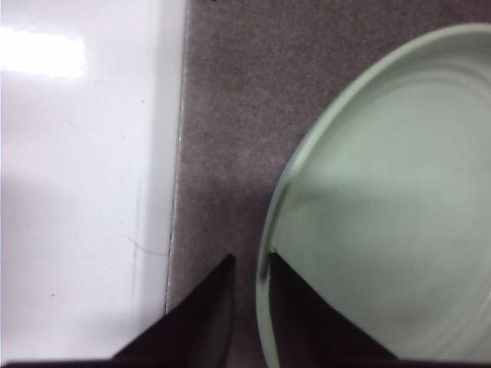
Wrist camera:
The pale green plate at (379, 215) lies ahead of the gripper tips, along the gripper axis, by 0.045 m.
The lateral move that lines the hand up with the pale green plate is 0.060 m to the right.
